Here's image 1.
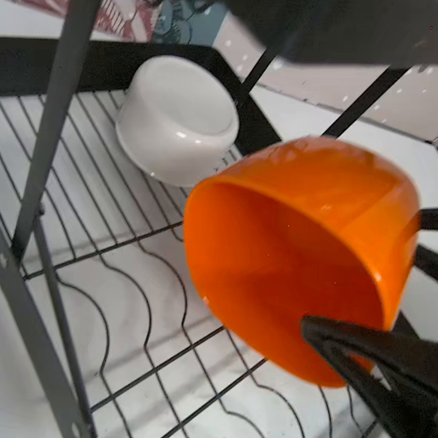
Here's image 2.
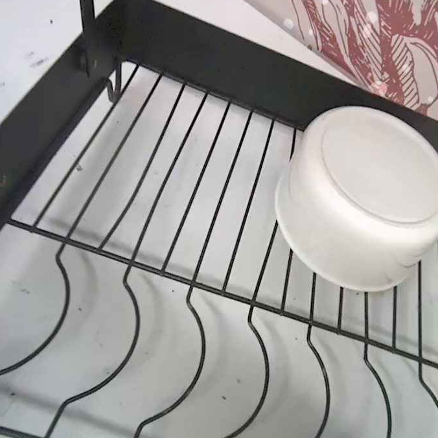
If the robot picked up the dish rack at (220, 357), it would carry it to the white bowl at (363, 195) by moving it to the right in the frame.
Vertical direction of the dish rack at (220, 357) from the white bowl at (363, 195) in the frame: down
